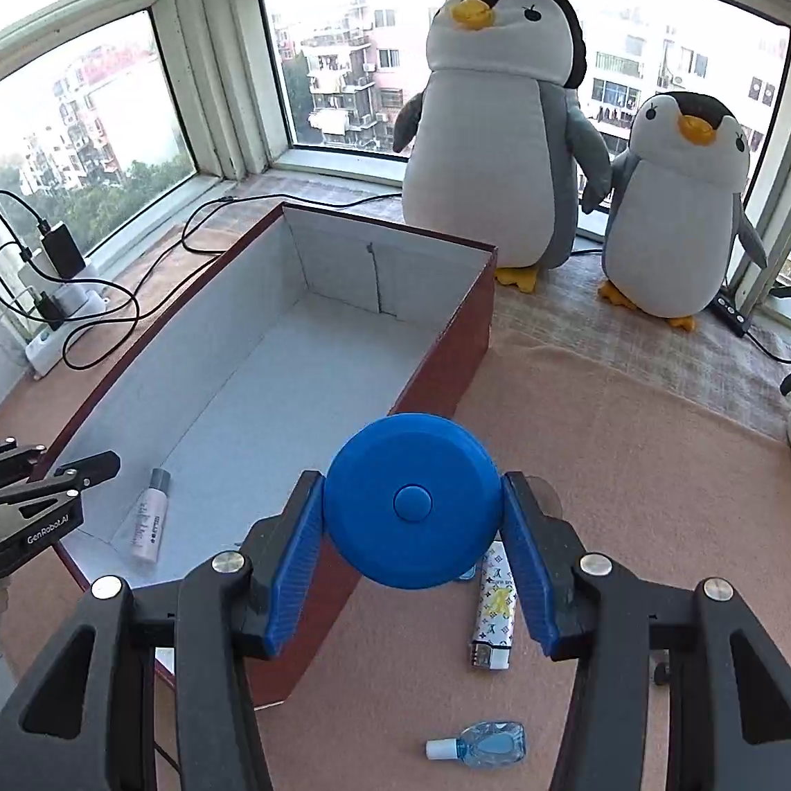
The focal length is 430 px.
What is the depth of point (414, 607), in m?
0.235
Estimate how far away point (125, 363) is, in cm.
24.1
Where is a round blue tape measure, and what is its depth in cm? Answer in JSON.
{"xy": [414, 489], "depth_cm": 10.7}
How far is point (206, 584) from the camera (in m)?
0.067
